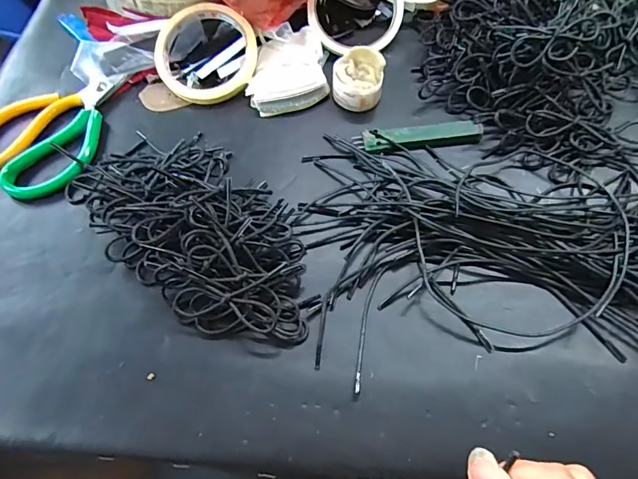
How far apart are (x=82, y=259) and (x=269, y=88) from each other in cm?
21.2

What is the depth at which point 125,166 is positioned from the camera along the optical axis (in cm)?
35.2

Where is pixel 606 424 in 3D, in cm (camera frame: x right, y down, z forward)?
(17.8, 11.5, 27.1)

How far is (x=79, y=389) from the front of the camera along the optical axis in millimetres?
286

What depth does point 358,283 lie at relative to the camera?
0.319 meters

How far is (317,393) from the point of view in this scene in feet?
0.929

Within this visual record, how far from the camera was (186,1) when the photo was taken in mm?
412

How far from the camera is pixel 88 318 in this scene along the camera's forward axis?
1.014 ft

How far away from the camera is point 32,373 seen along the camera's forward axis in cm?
29.1

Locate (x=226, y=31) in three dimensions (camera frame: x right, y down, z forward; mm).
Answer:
(-89, -199, 419)

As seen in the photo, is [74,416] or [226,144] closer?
[74,416]

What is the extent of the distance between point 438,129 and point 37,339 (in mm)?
347

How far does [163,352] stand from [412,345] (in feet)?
0.556

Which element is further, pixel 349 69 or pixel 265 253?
pixel 349 69

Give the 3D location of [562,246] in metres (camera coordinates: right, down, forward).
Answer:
(0.173, 0.005, 0.311)

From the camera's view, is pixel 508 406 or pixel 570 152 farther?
pixel 570 152

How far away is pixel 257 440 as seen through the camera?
0.272m

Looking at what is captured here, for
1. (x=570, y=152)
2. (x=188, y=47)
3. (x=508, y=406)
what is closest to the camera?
(x=508, y=406)

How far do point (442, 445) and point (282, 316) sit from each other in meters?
0.130

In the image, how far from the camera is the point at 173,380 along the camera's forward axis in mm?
288

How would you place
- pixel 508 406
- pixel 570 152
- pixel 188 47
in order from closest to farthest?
pixel 508 406
pixel 570 152
pixel 188 47

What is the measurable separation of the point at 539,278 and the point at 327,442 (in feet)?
0.610
